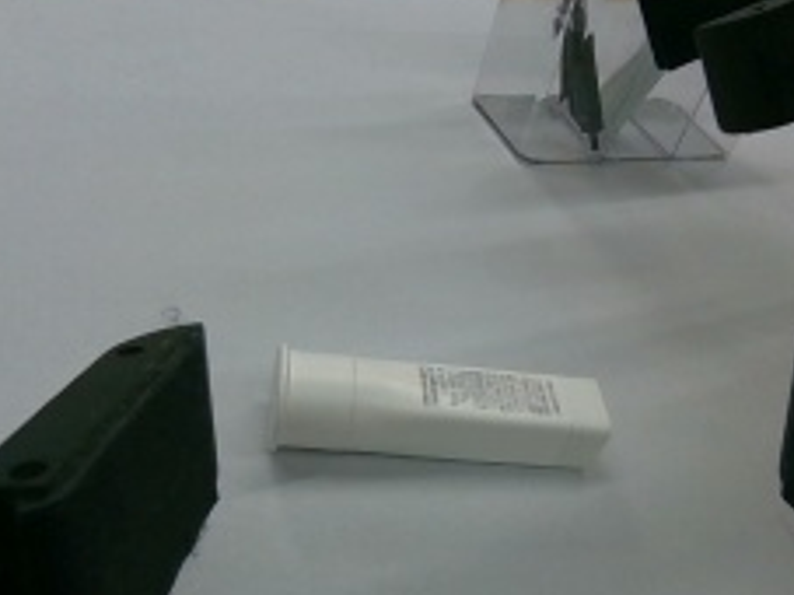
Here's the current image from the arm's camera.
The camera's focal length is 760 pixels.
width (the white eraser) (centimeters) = 2.3
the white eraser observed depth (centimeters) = 18.5
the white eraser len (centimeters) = 8.6
